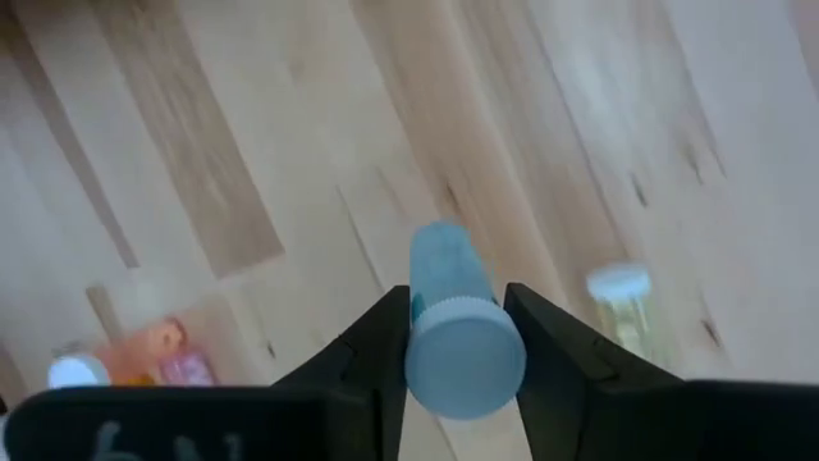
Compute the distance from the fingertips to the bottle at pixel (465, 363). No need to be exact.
1 inch away.
